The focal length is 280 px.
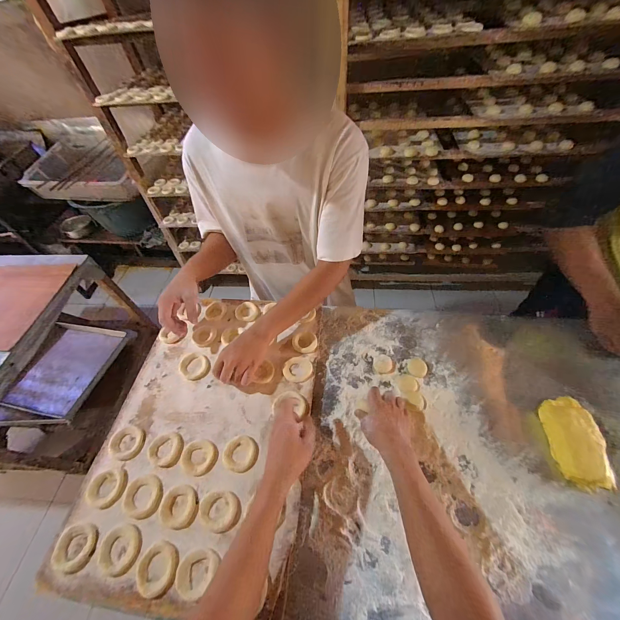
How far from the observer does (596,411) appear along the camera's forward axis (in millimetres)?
563

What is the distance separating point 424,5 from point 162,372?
1640 millimetres

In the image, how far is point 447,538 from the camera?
371mm

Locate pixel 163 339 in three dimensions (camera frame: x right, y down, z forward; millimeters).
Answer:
(-379, 76, 718)

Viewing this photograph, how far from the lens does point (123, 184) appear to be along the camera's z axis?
153.8cm

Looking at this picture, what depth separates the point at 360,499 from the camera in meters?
0.510

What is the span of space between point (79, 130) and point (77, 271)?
1244 millimetres

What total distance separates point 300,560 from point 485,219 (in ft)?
5.519

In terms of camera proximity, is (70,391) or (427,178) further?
(70,391)

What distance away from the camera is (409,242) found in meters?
1.618

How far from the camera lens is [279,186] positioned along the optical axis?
598 mm

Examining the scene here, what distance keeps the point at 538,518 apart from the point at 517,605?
131 mm

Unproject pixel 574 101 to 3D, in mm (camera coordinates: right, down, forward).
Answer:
(989, -777, 1033)

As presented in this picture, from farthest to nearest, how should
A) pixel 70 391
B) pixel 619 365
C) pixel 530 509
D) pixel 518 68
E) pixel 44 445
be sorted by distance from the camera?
pixel 70 391 → pixel 44 445 → pixel 518 68 → pixel 619 365 → pixel 530 509

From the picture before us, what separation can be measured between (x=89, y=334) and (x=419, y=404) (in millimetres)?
1828

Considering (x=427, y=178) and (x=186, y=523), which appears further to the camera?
(x=427, y=178)

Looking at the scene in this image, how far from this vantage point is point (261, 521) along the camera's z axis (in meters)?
0.393

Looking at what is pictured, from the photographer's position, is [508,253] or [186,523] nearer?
[186,523]

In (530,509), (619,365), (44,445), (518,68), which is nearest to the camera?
(530,509)

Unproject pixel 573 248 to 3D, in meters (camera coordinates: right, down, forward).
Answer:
(0.671, -0.157, 0.705)

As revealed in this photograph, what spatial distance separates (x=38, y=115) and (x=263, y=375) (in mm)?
2424

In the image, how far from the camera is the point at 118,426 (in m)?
0.592

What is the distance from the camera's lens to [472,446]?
54.3 cm
